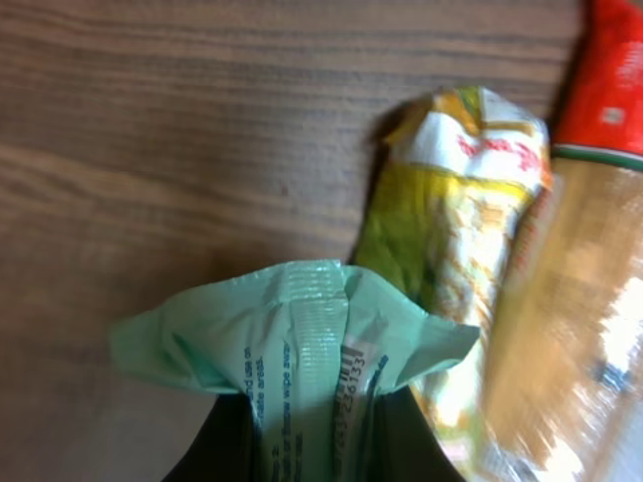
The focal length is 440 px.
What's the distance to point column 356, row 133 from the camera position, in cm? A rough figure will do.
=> 18
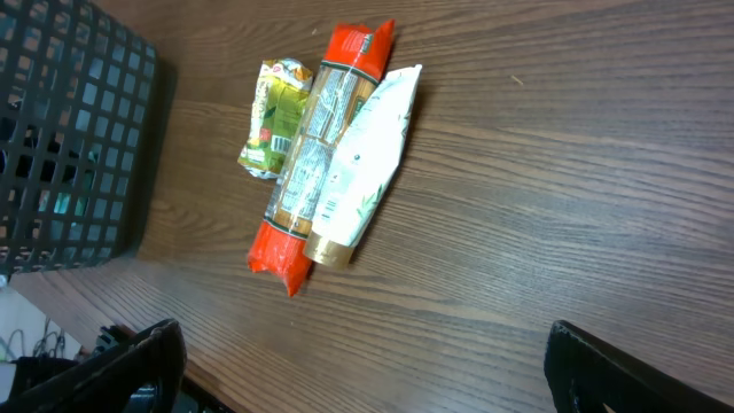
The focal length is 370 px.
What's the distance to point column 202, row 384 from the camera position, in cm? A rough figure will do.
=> 47
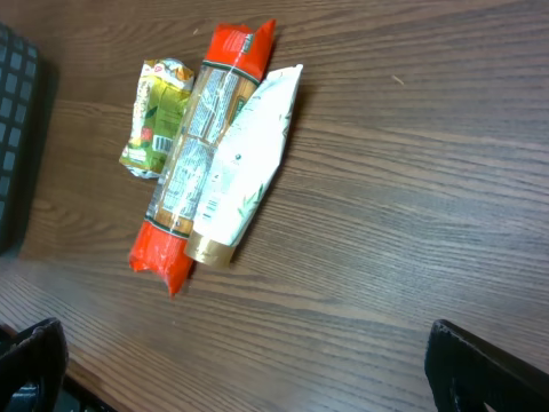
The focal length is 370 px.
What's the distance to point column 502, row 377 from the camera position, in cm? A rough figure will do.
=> 7
